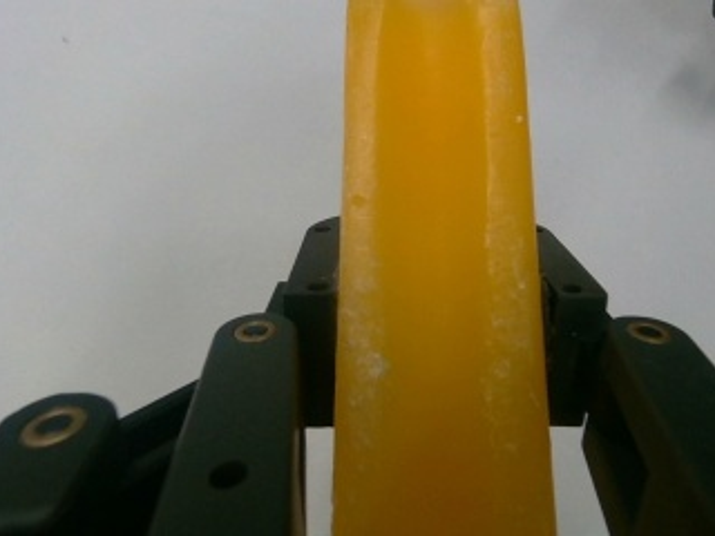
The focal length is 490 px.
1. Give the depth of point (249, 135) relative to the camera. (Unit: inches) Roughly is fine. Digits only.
9
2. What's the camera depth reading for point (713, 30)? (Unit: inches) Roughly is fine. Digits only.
9
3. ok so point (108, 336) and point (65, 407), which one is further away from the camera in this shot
point (108, 336)
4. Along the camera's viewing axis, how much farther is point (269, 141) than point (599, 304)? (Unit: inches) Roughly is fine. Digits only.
6
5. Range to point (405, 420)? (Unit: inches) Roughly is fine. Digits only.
3
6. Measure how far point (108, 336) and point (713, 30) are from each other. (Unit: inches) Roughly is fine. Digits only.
13
